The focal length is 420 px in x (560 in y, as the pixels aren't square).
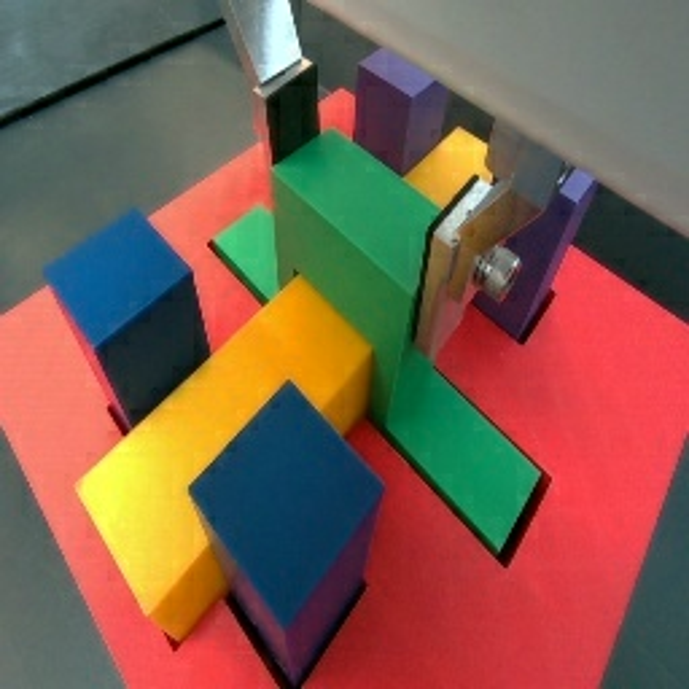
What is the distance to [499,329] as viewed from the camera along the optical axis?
0.18 meters

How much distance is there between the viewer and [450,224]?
0.10 m

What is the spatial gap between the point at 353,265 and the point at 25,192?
28.9 centimetres

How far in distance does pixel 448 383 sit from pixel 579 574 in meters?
0.07

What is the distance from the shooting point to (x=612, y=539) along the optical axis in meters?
0.14

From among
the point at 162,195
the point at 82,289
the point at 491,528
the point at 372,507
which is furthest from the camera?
the point at 162,195

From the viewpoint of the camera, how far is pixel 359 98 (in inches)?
7.47

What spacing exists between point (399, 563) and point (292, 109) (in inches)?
4.61

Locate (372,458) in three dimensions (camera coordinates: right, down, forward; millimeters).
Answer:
(13, 31, 153)

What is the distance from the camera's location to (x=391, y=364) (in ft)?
0.45

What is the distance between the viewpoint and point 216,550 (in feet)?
0.34

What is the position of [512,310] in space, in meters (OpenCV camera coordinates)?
(0.074, -0.011, 0.177)

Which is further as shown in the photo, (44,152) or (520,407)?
(44,152)

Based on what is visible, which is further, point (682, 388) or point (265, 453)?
point (682, 388)

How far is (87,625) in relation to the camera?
0.17m

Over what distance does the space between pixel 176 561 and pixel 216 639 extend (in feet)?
0.10

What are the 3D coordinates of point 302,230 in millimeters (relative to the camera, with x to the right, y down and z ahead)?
(-11, -29, 141)

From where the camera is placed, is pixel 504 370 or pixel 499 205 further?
pixel 504 370

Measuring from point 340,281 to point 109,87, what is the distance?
0.34 metres

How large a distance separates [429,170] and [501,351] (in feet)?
0.23

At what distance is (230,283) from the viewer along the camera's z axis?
7.54 inches

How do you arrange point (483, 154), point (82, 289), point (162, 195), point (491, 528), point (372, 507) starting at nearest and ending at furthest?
1. point (372, 507)
2. point (82, 289)
3. point (491, 528)
4. point (483, 154)
5. point (162, 195)

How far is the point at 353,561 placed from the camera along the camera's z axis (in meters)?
0.10
